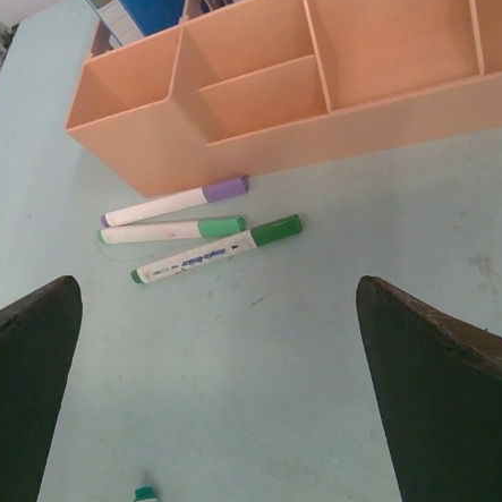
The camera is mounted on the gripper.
My fingers vs the marker at (286,227): how far apart, left to right (centimetres)?
Answer: 4.2 centimetres right
Would moving the gripper 8 centimetres in its pointing direction leave it still before the marker at (286,227)? Return a boolean.
Answer: True
